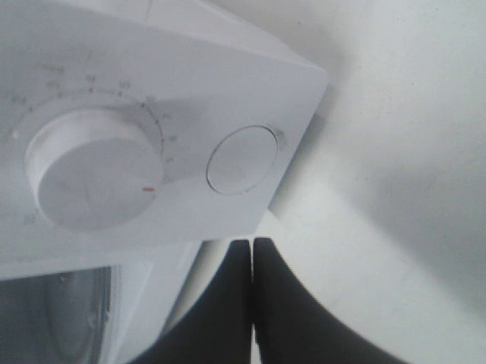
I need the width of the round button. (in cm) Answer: 3 cm
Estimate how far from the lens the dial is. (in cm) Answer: 11 cm
